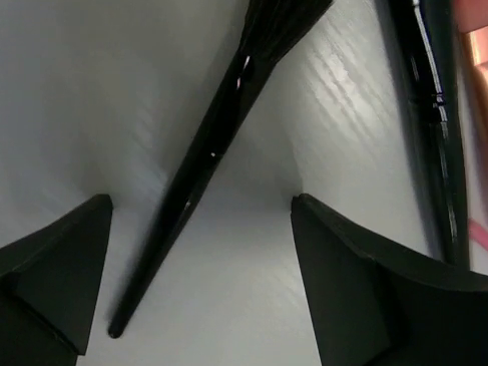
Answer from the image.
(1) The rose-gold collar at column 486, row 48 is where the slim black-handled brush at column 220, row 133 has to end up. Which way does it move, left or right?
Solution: Right
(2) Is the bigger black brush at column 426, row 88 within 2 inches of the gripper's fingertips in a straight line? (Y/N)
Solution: N
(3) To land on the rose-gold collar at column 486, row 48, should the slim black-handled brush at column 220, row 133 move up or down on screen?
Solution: Up
